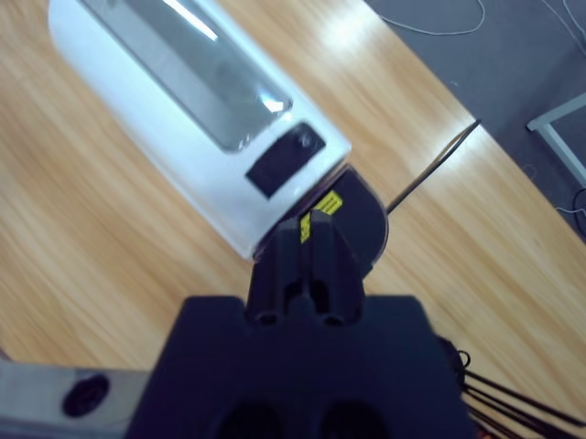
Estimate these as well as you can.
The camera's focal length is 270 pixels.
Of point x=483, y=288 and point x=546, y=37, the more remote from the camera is point x=546, y=37.
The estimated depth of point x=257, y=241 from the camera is 16.9 centimetres.
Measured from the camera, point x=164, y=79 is 15.0 centimetres away.
